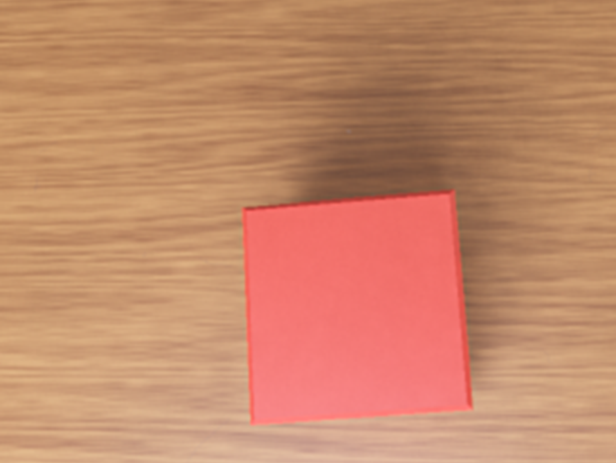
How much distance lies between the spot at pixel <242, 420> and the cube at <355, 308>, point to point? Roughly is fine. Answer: 0.08 m
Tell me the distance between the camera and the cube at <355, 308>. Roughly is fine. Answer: 0.20 m
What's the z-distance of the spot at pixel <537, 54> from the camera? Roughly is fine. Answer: 0.26 m
